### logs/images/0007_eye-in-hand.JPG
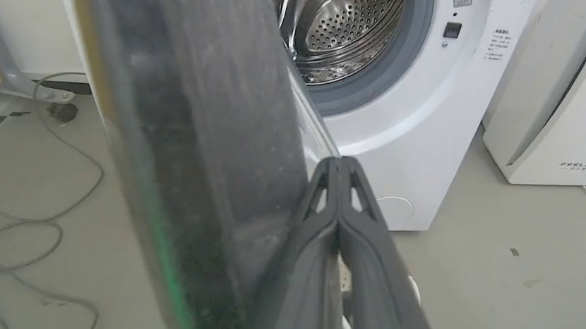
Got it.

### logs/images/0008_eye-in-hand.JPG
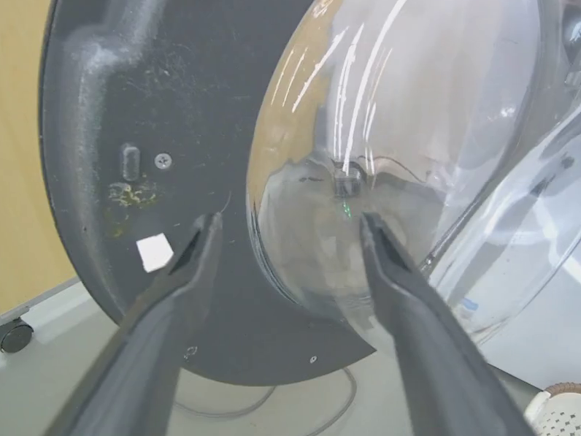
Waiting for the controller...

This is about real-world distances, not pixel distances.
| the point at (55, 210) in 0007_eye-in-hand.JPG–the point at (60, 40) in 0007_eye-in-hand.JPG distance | 52.1cm |
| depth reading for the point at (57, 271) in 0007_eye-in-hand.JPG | 72.5cm |
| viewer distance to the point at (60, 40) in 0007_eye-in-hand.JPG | 104.4cm |
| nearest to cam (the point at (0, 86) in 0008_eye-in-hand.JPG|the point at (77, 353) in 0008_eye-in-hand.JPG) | the point at (0, 86) in 0008_eye-in-hand.JPG |
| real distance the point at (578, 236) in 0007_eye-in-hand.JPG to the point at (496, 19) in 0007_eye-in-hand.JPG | 68.6cm |
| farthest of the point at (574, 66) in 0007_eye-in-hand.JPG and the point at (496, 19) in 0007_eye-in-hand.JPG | the point at (574, 66) in 0007_eye-in-hand.JPG |
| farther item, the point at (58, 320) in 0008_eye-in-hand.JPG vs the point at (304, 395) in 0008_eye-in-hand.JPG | the point at (58, 320) in 0008_eye-in-hand.JPG |
